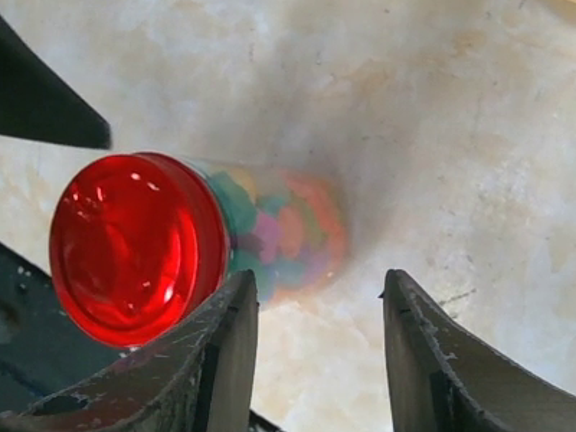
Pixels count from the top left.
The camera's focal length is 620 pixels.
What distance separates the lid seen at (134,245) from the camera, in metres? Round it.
0.20 m
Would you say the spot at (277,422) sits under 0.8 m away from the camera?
yep
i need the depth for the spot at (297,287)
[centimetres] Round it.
26 cm
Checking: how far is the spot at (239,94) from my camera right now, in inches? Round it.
13 in
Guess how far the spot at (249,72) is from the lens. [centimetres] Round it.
32 cm
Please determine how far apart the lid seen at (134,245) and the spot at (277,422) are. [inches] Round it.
6 in
